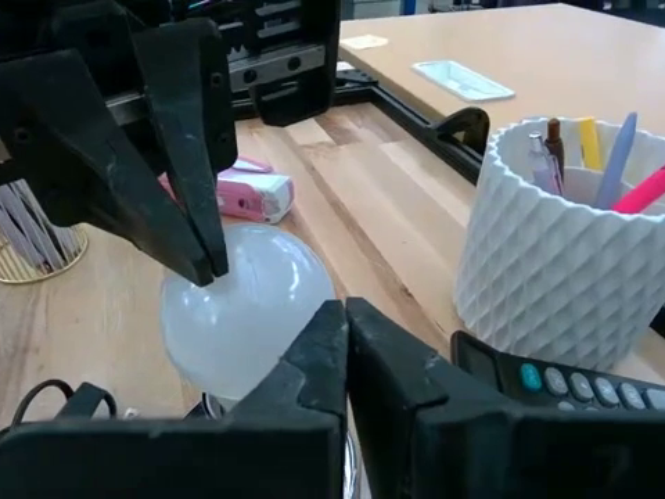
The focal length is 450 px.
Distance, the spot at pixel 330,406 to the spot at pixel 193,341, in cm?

7.8 centimeters

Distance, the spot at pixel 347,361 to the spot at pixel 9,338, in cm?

31.3 centimeters

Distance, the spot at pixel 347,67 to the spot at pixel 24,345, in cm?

70.6 centimeters

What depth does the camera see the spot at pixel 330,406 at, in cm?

6.1 centimeters

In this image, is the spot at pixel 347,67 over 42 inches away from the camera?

no

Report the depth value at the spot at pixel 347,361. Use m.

0.081 meters

